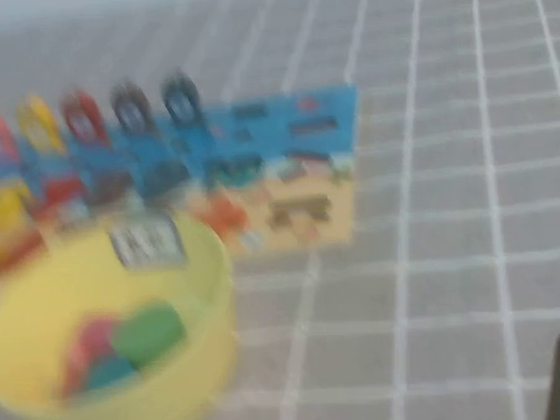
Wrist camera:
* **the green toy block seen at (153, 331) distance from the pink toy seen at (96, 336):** 4.1 cm
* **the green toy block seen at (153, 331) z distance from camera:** 34.1 cm
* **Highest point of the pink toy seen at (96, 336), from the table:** 1.7 cm
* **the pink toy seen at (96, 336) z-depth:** 36.6 cm
